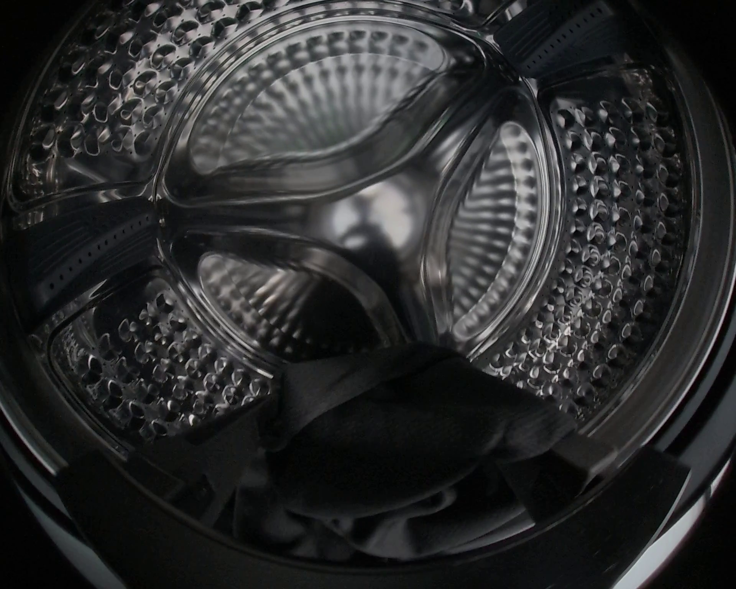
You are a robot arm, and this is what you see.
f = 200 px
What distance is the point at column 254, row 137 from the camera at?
around 14.1 centimetres
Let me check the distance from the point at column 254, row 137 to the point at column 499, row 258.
around 30.9 centimetres
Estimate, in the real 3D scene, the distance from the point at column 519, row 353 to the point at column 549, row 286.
around 9.8 centimetres
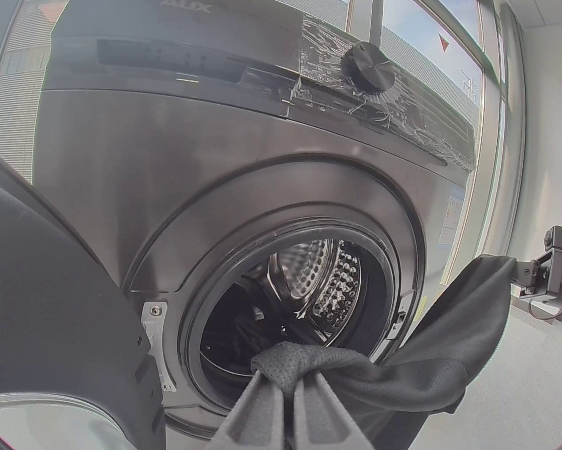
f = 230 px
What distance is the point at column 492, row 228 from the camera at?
around 150.0 centimetres
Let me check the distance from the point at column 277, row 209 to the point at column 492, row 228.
around 219.2 centimetres
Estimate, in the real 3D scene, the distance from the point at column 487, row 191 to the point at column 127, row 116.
around 220.0 centimetres
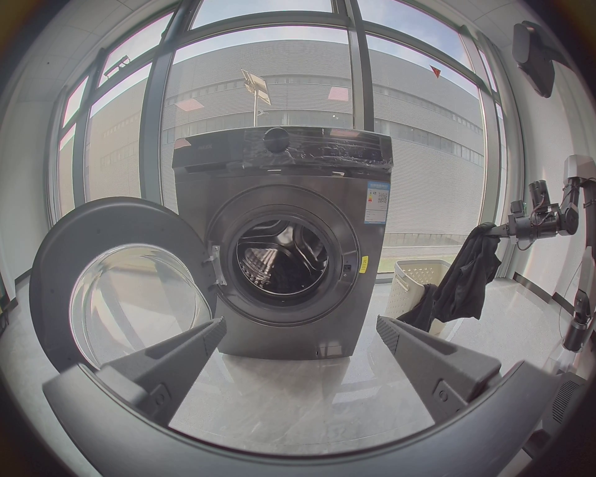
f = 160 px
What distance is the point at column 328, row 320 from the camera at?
around 50.6 centimetres
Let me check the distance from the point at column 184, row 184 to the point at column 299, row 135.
around 32.4 centimetres
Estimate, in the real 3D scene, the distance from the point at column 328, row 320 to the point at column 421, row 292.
around 39.8 centimetres
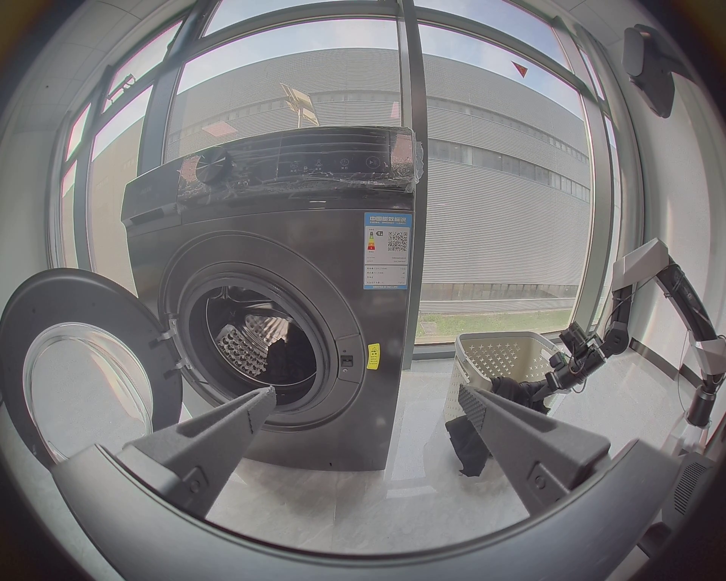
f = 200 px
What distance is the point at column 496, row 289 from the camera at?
around 97.0 centimetres
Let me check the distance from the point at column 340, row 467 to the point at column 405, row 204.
around 68.8 centimetres
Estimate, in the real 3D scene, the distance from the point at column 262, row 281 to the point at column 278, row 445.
around 45.8 centimetres
